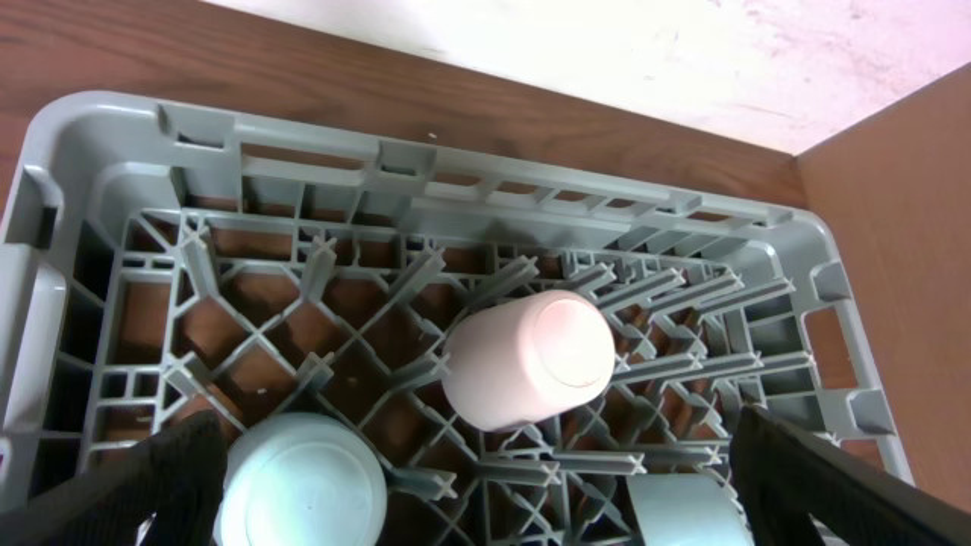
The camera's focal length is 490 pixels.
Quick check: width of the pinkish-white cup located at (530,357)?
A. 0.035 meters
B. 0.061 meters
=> B
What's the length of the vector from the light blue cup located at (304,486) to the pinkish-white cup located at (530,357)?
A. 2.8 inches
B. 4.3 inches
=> B
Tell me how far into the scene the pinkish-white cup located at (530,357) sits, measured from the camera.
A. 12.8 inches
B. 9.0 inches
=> B
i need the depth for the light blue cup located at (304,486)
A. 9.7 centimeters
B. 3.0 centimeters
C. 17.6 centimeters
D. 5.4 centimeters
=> C
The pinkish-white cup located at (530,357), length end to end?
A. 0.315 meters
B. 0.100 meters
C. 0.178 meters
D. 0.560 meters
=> B
